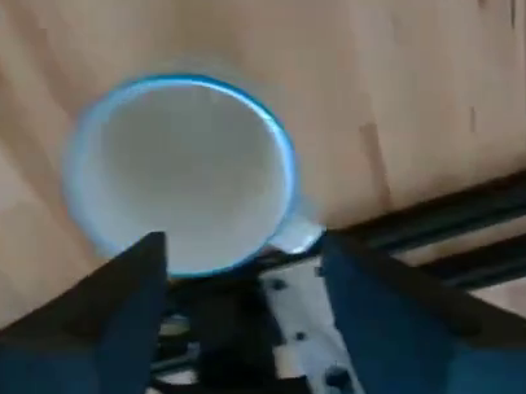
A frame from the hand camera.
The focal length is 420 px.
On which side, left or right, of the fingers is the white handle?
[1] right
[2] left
1
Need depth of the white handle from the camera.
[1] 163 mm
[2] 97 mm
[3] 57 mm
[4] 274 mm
4
